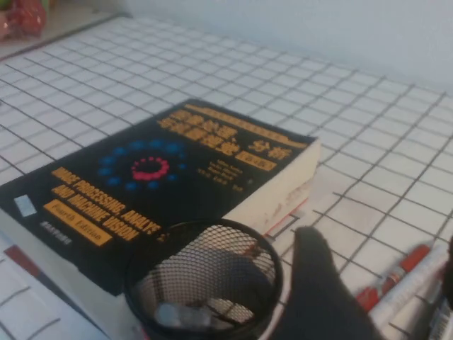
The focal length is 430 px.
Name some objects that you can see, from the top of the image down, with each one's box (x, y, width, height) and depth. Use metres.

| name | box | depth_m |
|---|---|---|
| thick black book | [0, 100, 319, 195] | 0.368 |
| black mesh pen holder | [125, 219, 157, 121] | 0.300 |
| red marker | [356, 244, 74, 68] | 0.339 |
| white marker | [369, 244, 80, 85] | 0.331 |

